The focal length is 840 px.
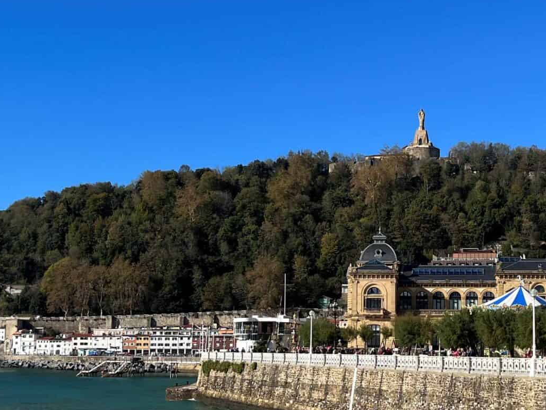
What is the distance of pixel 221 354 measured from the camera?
176ft

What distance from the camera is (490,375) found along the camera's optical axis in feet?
87.2

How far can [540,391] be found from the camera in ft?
77.2

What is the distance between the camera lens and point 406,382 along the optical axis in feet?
104

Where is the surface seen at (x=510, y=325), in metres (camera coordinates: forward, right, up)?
(50.43, 14.77, -7.51)

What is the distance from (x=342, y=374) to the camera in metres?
37.1

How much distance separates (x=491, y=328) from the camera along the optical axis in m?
51.5

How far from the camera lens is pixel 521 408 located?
78.5 feet

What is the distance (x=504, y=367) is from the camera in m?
26.6

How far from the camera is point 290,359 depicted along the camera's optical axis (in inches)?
1732
